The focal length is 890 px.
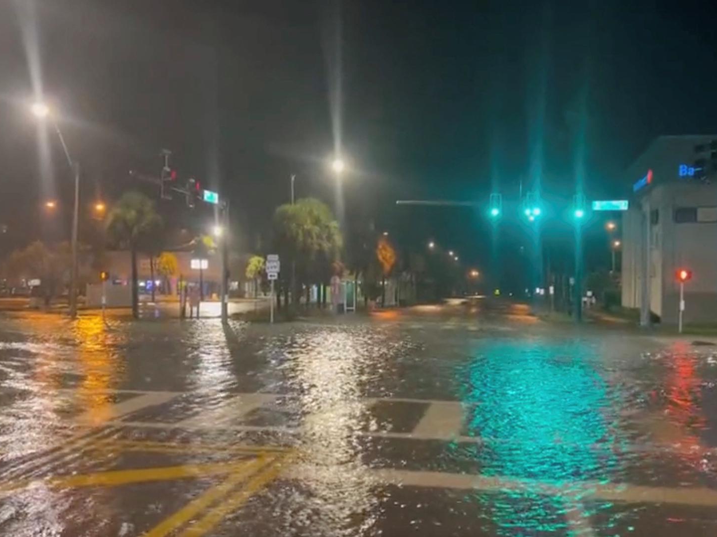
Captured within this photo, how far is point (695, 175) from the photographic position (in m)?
29.7

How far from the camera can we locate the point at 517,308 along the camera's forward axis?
258 ft

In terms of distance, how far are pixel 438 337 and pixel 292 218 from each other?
22670 millimetres

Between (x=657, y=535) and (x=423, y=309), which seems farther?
(x=423, y=309)

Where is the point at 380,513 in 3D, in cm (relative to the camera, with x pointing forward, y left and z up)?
(741, -18, -204)

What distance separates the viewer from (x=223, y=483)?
846cm

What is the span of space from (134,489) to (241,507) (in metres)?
1.25

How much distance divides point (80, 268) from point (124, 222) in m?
20.0

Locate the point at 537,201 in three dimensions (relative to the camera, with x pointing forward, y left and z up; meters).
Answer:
(39.32, -7.87, 2.98)

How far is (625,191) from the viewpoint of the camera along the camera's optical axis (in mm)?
68188

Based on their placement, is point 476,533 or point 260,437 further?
point 260,437

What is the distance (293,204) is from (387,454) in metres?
43.4

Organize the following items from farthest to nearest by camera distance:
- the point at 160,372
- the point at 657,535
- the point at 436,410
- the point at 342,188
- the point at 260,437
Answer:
the point at 342,188, the point at 160,372, the point at 436,410, the point at 260,437, the point at 657,535

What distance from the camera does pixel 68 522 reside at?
7089 millimetres

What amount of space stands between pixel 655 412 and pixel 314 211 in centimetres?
3999

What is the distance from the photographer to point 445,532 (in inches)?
272

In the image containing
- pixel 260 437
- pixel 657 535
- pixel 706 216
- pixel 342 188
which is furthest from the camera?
pixel 342 188

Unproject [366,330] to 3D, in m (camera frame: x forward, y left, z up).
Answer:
(34.56, -0.30, -2.42)

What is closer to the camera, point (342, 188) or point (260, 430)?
point (260, 430)

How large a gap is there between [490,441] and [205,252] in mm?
67723

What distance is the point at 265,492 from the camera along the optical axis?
810cm

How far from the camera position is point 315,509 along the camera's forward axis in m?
7.54

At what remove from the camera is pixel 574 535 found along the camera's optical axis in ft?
22.4
